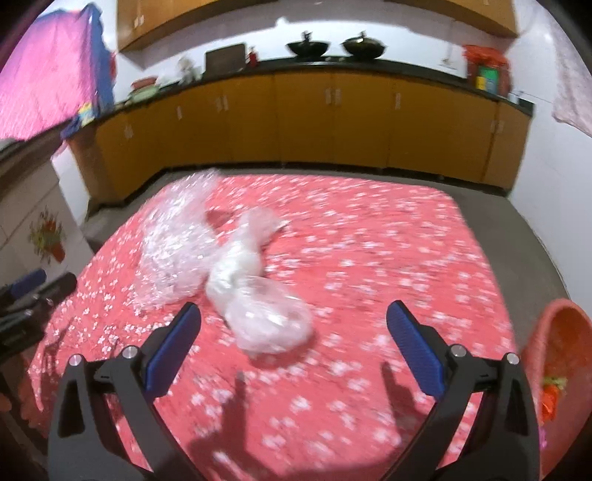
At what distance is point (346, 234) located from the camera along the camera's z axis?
0.26 meters

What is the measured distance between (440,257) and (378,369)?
15.1 cm

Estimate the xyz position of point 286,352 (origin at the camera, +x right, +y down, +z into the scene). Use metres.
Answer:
(-0.007, 0.085, 0.160)

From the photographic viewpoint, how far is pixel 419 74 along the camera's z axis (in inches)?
36.49

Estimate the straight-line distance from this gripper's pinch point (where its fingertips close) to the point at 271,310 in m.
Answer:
0.03

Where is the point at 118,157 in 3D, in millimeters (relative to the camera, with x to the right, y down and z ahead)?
(-1331, -638, 1245)

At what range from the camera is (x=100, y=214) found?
141.5 centimetres

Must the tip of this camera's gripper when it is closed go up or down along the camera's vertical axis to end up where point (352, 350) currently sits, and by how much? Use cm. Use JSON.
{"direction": "down", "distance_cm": 4.7}

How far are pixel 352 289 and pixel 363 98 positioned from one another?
1354 mm

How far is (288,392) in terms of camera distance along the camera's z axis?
0.14 m

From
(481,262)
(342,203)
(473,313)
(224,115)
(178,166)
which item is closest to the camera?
(473,313)

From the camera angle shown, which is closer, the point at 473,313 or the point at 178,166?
the point at 473,313

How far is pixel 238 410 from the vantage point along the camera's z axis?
0.408 feet

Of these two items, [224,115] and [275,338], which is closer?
[275,338]

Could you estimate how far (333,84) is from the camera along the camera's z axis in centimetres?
111.9

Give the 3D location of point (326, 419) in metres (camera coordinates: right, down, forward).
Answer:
(0.021, 0.120, 0.118)

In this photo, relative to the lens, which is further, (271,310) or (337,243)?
(337,243)

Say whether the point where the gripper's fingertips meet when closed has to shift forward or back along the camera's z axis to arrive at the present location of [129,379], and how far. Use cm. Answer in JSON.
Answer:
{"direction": "back", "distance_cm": 8.2}

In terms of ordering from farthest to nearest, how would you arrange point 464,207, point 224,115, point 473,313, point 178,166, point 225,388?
point 178,166
point 224,115
point 464,207
point 473,313
point 225,388

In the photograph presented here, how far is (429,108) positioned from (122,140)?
2.15m

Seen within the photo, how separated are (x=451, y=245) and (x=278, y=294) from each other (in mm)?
217

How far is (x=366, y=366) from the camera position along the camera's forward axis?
5.74 inches

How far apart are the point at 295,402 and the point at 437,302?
0.504 ft

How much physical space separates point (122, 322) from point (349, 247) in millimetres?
264

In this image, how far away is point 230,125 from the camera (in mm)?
1416

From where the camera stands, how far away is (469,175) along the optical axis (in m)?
1.24

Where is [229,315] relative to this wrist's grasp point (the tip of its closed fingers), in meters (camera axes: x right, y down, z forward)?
(-0.049, 0.018, 0.027)
